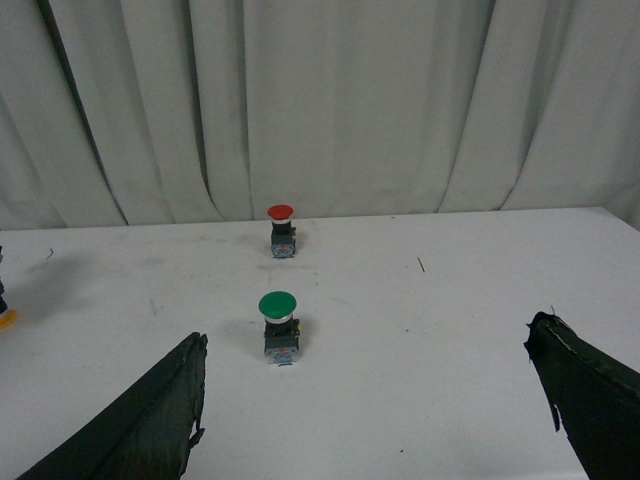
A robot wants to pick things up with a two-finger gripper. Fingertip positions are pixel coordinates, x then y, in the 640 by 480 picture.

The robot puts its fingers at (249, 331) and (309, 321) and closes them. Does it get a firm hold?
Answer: Yes

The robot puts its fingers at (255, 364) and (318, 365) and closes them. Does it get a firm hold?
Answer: No

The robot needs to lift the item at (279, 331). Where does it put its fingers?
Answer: [[252, 325], [308, 325]]

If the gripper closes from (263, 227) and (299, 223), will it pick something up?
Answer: Yes

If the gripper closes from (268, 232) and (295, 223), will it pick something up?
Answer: Yes

